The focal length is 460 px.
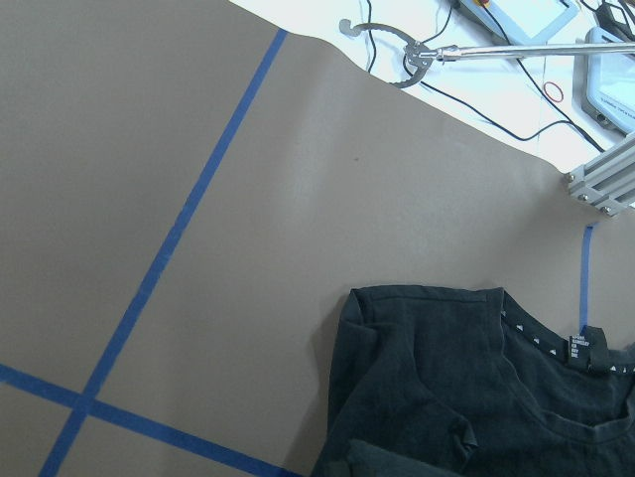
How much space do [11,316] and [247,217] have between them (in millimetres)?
184

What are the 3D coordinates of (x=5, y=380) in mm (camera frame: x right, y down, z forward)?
(-202, 90, 296)

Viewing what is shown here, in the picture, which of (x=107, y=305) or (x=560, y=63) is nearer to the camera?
(x=107, y=305)

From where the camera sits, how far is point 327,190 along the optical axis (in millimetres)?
434

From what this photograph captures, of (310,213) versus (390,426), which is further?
(310,213)

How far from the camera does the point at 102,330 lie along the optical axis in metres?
0.326

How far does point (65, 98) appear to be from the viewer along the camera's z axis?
0.385 metres

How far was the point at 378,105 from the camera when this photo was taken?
1.628 feet

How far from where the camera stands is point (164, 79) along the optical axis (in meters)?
0.423

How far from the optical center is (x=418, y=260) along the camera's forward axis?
43.6cm

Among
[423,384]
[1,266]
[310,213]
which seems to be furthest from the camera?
[310,213]

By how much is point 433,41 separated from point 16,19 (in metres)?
0.574

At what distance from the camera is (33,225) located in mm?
338

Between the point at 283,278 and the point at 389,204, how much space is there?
0.446 feet

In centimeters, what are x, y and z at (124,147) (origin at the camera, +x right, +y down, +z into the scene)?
(-16.1, -7.8, 38.5)

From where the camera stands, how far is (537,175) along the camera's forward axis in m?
0.531

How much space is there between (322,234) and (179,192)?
0.128 m

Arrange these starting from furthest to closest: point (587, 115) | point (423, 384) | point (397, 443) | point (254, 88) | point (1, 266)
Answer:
point (587, 115) → point (254, 88) → point (423, 384) → point (397, 443) → point (1, 266)

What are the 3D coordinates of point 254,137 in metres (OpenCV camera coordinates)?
(-0.059, -0.096, 0.430)

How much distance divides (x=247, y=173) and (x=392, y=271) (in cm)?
15.9

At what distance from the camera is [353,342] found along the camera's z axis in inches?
14.39

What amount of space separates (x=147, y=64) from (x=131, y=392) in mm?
288
